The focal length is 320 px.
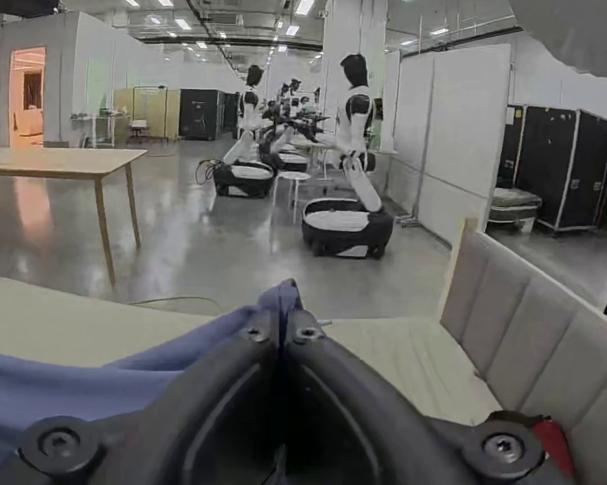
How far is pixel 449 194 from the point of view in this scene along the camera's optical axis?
2.68 meters

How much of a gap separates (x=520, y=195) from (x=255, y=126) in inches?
124.17

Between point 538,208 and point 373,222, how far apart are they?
239.1 centimetres

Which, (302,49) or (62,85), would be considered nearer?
(62,85)

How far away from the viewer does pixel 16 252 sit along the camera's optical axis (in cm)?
187.5

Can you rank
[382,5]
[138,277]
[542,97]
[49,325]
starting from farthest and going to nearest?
[542,97] → [382,5] → [138,277] → [49,325]

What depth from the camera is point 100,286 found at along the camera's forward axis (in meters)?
1.77

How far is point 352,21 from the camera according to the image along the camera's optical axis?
15.135ft

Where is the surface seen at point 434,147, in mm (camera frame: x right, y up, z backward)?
(1263, 867, -2815)

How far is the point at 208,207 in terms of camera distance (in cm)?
337.0

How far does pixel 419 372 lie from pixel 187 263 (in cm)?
182.2

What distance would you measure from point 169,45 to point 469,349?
26.666ft

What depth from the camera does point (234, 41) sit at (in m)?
6.33

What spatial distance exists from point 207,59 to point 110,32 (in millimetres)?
2515

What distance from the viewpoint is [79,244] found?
224.5cm

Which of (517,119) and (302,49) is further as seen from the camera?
(302,49)

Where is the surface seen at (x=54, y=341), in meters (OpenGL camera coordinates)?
(-0.704, -0.328, -0.730)

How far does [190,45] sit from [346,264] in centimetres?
678.9

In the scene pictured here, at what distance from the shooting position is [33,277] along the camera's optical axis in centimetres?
168.4

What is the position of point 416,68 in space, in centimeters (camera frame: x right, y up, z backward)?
(124.1, 179.0, -293.4)

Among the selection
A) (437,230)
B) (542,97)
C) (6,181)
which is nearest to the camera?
(437,230)

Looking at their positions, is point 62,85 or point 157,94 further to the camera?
point 157,94

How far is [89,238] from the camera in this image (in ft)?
7.72
